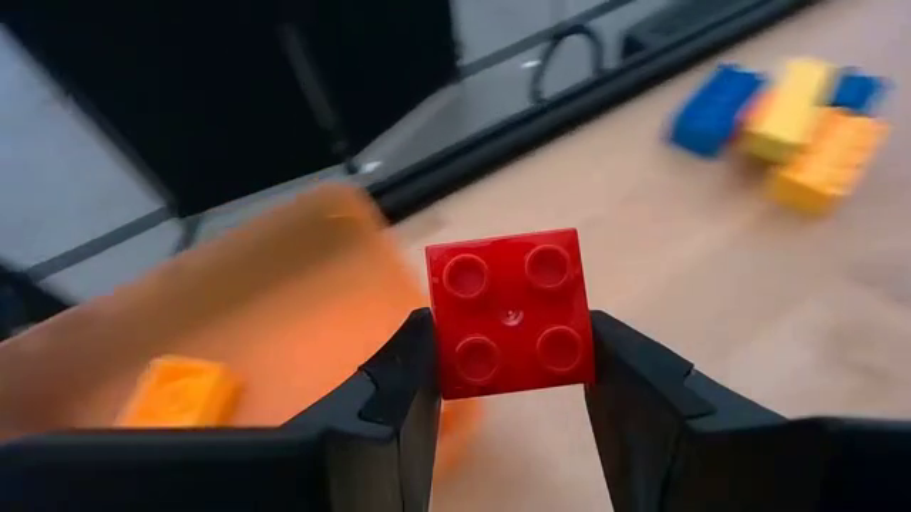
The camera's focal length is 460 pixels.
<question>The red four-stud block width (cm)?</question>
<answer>About 3.0 centimeters.</answer>
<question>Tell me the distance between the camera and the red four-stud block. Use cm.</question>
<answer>About 9.1 centimeters.</answer>
